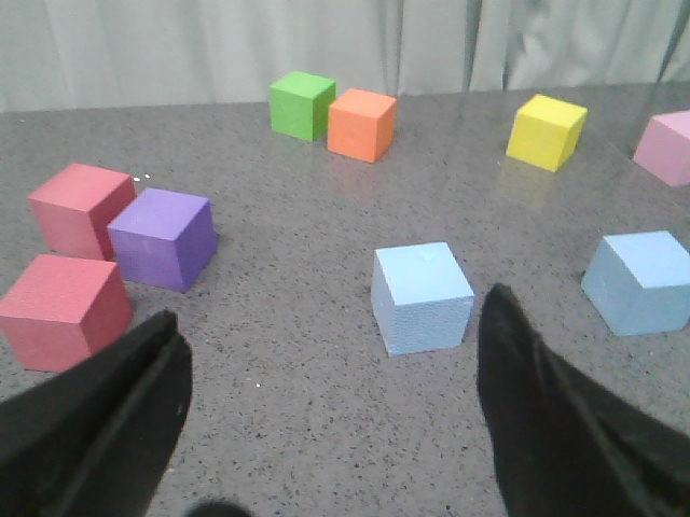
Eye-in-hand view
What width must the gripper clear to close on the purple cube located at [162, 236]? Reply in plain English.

Best guess: 9.4 cm.

